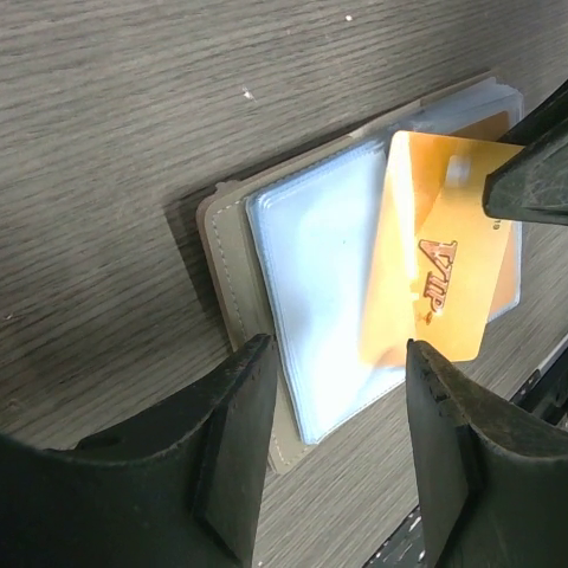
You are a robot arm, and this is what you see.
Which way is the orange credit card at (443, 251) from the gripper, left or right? right
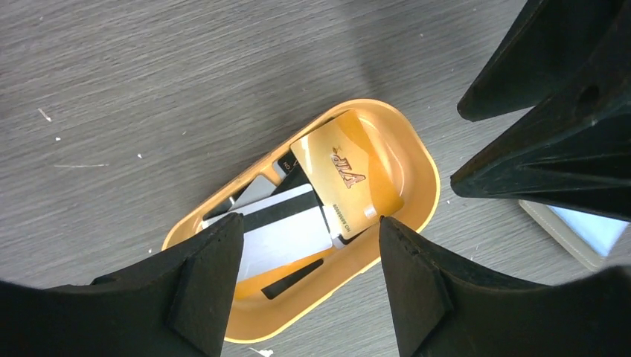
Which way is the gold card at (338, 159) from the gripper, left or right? right
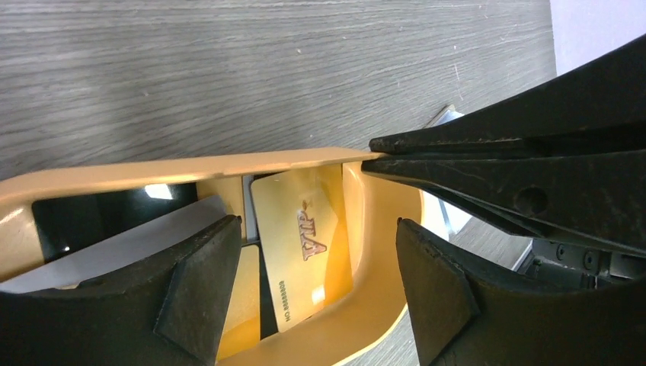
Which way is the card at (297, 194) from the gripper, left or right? left
